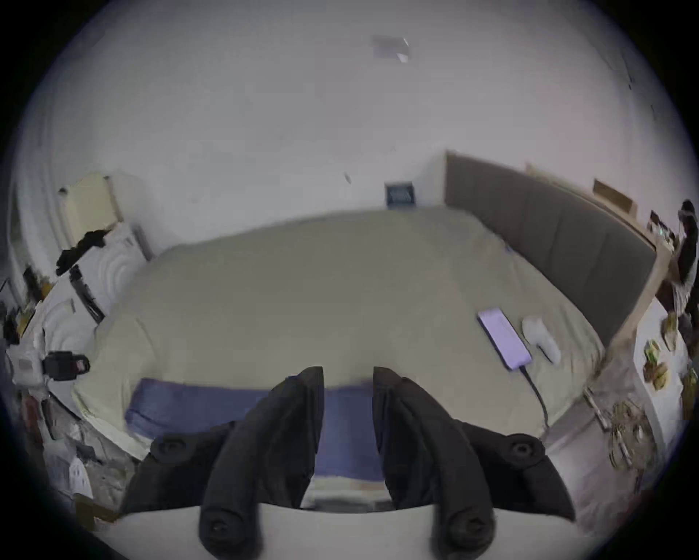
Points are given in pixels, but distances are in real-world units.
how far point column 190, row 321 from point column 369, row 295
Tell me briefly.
Estimated: 57 cm.
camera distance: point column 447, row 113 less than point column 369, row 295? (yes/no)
No.
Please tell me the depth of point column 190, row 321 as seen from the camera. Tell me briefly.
Somewhere near 52 cm.
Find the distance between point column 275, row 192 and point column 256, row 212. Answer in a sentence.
It comes to 17 cm.
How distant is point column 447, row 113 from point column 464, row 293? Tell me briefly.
112 cm or so.
